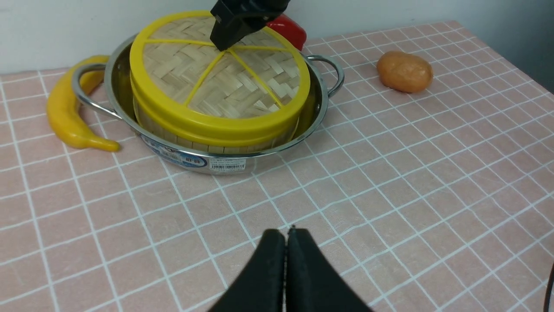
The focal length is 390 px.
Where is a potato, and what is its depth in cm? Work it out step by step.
Position in the image: (404, 70)
Edge pixels: (376, 65), (432, 79)
Span in the image = √((432 - 376)² + (79 - 65)²) = 58 px
Actual span ≈ 9.4 cm
Depth = focal length × actual span / span in the image = 390 × 9.4 / 58 = 63.2 cm
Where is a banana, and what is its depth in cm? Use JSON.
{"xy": [70, 128], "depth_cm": 44.9}
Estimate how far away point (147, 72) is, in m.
0.44
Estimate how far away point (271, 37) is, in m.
0.52
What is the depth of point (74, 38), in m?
0.53
